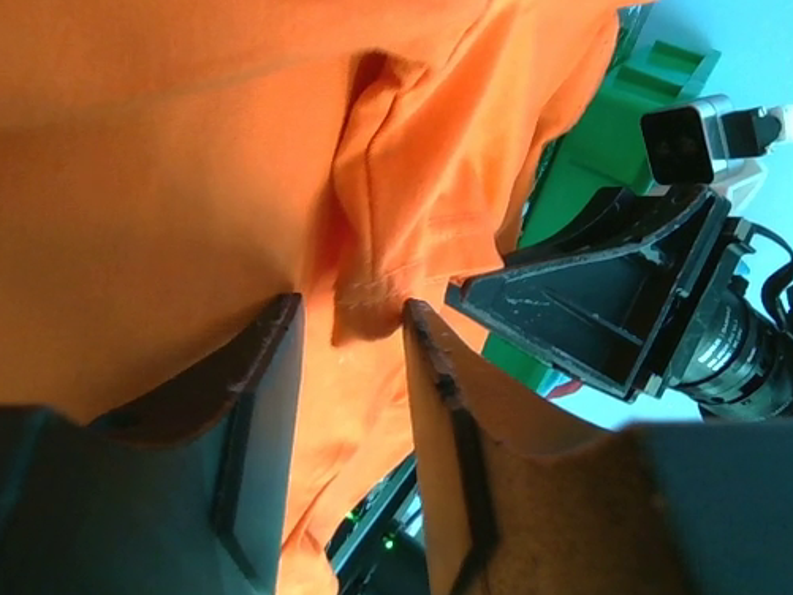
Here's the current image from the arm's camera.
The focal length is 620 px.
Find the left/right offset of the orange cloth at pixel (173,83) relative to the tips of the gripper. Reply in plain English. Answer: The left/right displacement of the orange cloth relative to the tool tip is 19 mm left.
